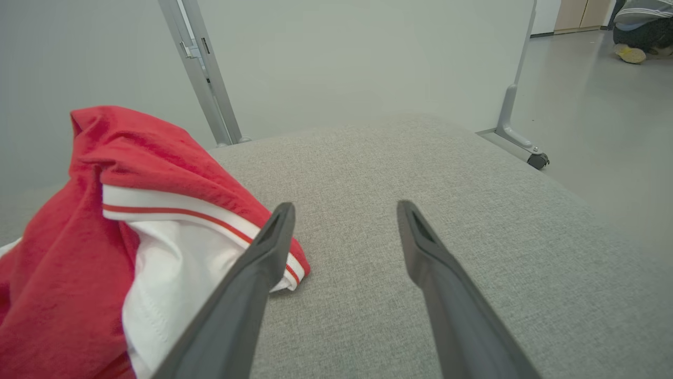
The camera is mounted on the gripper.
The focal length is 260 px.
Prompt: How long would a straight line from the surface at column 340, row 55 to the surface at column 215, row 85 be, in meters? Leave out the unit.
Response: 0.330

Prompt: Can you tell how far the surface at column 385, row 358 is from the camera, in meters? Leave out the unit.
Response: 0.155

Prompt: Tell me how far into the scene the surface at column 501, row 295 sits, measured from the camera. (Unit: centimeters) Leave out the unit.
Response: 17.9

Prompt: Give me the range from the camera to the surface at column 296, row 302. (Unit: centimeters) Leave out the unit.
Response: 18.5

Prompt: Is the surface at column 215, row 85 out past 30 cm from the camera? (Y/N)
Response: Y

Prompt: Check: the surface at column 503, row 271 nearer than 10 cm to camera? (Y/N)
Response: N

